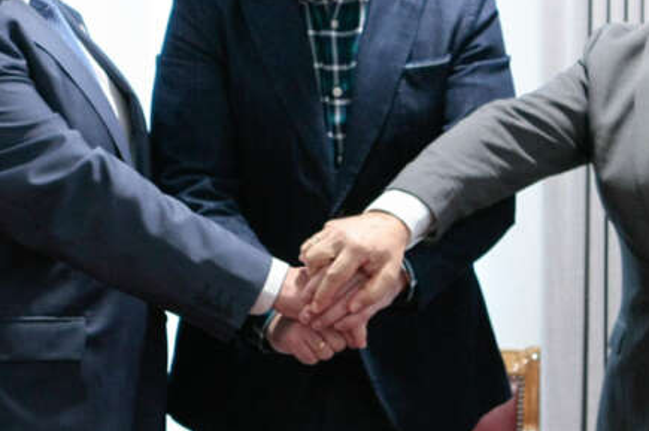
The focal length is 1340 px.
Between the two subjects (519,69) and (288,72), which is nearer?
(288,72)

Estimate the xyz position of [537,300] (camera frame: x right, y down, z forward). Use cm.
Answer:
(56, 22, 354)

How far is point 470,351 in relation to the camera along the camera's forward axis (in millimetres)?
2140

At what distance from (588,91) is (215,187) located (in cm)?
60

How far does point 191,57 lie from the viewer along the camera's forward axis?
6.99ft

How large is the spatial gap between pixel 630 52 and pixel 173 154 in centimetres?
73

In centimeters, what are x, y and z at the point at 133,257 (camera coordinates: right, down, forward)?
(-26, 6, 187)

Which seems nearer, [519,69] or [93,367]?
[93,367]

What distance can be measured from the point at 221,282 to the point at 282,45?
0.41 m

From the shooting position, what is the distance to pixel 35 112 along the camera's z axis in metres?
1.88

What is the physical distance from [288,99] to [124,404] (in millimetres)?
519

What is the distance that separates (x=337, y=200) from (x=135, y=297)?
348 millimetres

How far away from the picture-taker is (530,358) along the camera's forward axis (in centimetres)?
280

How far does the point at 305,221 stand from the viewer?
211 cm

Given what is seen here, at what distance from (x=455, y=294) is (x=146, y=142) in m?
0.55

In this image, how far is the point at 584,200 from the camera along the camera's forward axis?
3386mm

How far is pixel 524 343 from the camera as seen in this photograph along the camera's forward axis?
3.56m

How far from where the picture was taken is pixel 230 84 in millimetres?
2124

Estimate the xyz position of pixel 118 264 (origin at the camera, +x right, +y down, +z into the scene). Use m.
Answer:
(-0.28, 0.07, 1.86)

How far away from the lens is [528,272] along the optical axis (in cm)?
355
